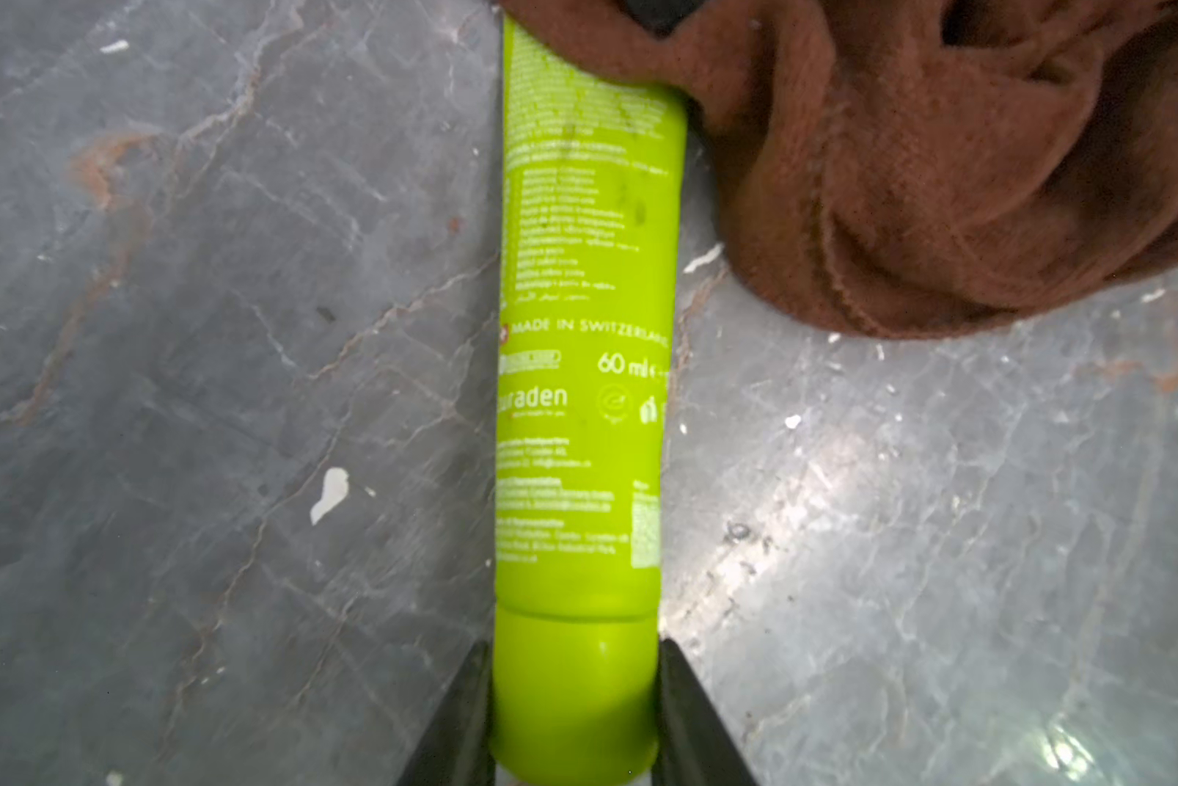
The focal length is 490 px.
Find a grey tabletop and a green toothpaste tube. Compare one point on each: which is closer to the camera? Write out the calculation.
Grey tabletop: at (176, 320), depth: about 10.6 cm
Green toothpaste tube: at (579, 395), depth: about 8.5 cm
Compare the depths: 8.5 < 10.6
Closer: green toothpaste tube
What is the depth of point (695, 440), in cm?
11.4
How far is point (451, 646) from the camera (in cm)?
10.5
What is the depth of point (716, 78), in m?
0.10
